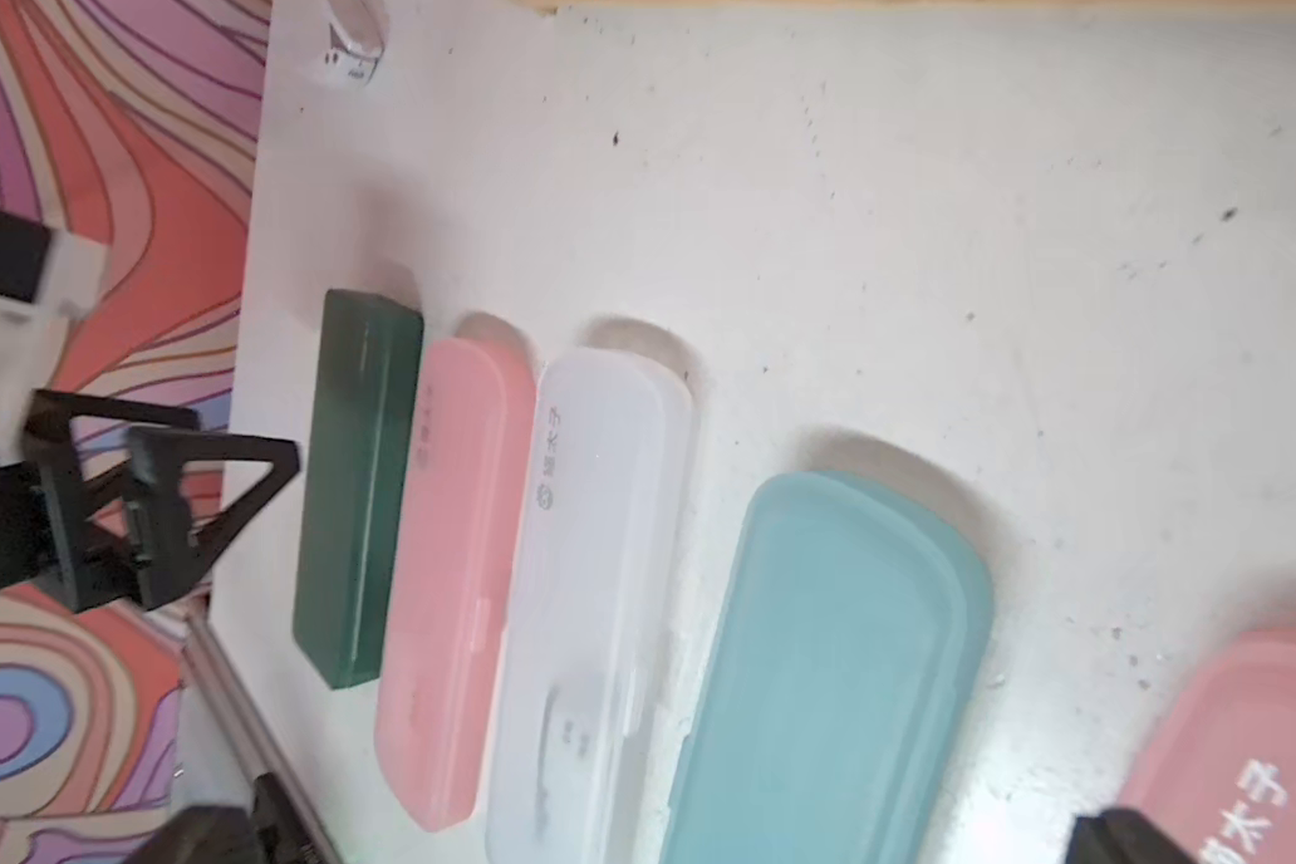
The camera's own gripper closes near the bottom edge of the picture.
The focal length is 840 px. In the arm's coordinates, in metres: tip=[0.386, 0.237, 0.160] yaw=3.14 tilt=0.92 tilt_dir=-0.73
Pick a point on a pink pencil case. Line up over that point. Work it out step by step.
Pink pencil case: pixel (467, 456)
Spot straight below the gripper: (1116, 656)
Offset right in the image ≈ -0.270 m
Offset up in the image ≈ 0.046 m
Image right, in the arm's axes = (cos(yaw), sin(yaw)) = (cos(3.14), sin(3.14)) = (-1.000, 0.002)
Image up, in the arm's axes = (-sin(yaw), cos(yaw)) = (-0.002, -1.000)
Move = offset right * image right + offset up * image up = -0.270 * (-1.000, 0.002) + 0.046 * (-0.002, -1.000) = (0.270, -0.047) m
Goal = tip + move = (0.386, 0.237) + (0.270, -0.047) = (0.656, 0.190) m
Length of the move = sqrt(0.270^2 + (-0.047)^2) = 0.274 m
Lined up before the move (within 0.02 m)? 0.274 >= 0.02, so no
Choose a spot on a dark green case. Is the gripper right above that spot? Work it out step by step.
Dark green case: pixel (367, 372)
Spot straight below the gripper: (1116, 656)
Offset right in the image ≈ -0.352 m
Offset up in the image ≈ 0.086 m
Image right, in the arm's axes = (cos(yaw), sin(yaw)) = (cos(3.14), sin(3.14)) = (-1.000, 0.002)
Image up, in the arm's axes = (-sin(yaw), cos(yaw)) = (-0.002, -1.000)
Move = offset right * image right + offset up * image up = -0.352 * (-1.000, 0.002) + 0.086 * (-0.002, -1.000) = (0.352, -0.087) m
Goal = tip + move = (0.386, 0.237) + (0.352, -0.087) = (0.738, 0.150) m
Length of the move = sqrt(0.352^2 + (-0.087)^2) = 0.363 m
Lined up (within 0.02 m)? 0.363 >= 0.02, so no
